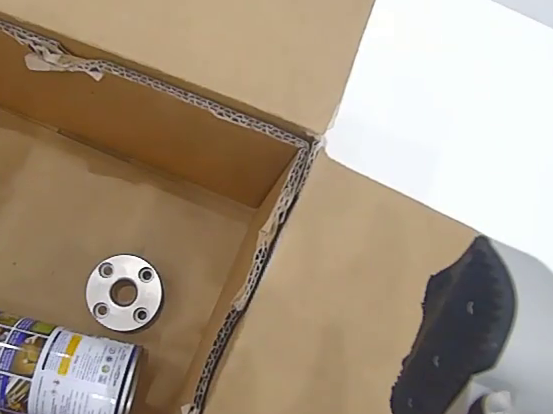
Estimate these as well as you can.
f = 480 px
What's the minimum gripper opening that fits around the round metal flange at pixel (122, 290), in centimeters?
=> 5.7
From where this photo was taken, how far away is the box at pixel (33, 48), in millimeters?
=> 250
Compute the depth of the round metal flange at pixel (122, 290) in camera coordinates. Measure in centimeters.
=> 36.4
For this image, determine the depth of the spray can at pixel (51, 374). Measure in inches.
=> 12.0
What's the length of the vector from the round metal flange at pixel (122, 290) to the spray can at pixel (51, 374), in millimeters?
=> 84
